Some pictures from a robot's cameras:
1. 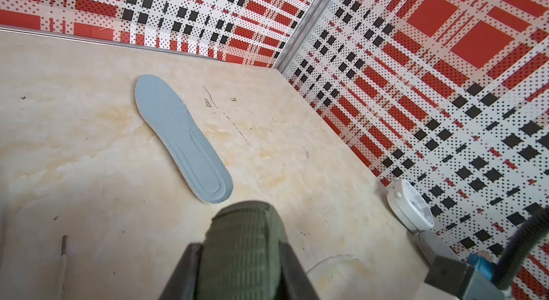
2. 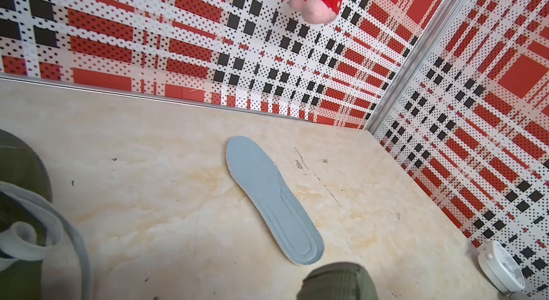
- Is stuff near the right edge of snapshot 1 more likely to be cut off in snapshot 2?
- Yes
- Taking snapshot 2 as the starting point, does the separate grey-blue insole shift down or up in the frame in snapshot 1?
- Up
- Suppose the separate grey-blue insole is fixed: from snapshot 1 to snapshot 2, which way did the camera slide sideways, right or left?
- Left
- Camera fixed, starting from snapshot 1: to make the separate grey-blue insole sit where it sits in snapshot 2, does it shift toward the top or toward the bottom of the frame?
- Toward the bottom
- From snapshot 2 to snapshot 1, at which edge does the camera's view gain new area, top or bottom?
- Bottom
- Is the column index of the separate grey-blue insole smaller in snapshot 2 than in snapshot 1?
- No
